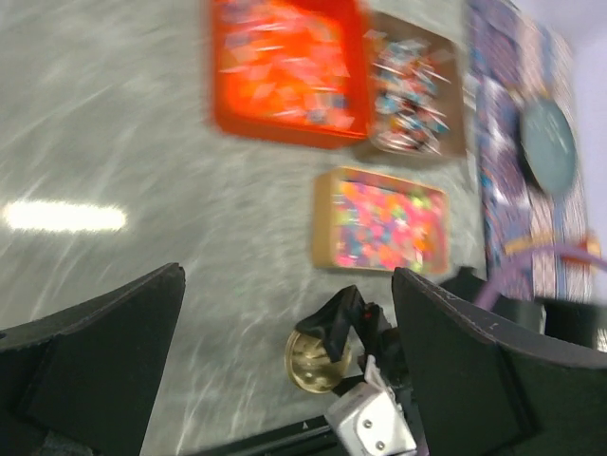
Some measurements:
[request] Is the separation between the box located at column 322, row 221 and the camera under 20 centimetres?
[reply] Nope
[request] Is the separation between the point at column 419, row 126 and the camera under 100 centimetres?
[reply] Yep
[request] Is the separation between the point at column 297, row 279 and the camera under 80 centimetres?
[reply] Yep
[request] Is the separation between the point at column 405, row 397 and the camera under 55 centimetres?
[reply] Yep
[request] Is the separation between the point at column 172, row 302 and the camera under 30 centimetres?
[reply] Yep
